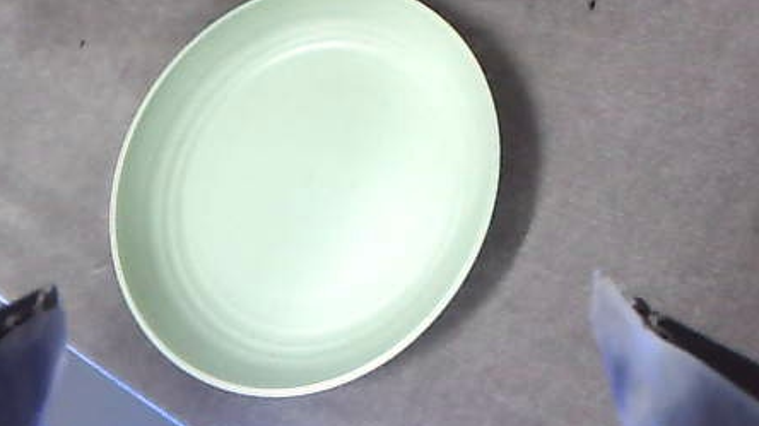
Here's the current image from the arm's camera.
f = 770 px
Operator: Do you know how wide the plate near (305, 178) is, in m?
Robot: 0.196 m.
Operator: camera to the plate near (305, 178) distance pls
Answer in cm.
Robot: 37.0 cm.
